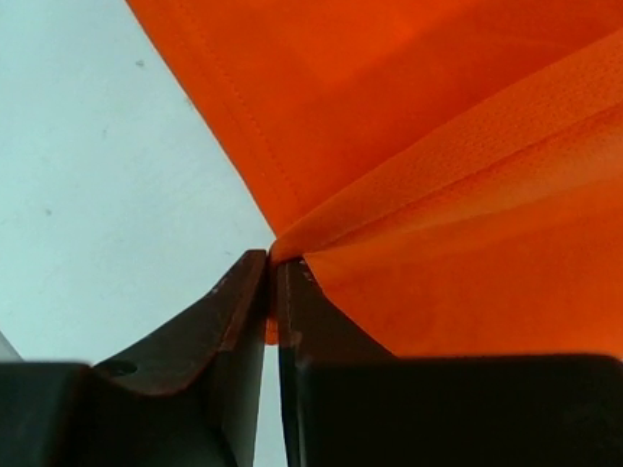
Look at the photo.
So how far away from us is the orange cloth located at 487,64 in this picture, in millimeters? 164 mm
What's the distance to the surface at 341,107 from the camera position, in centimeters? 18.5 cm
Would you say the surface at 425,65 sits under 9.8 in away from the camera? yes
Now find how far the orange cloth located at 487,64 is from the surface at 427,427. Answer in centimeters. 15.2 cm
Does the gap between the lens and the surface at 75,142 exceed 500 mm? no
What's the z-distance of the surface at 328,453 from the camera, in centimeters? 3.2 cm
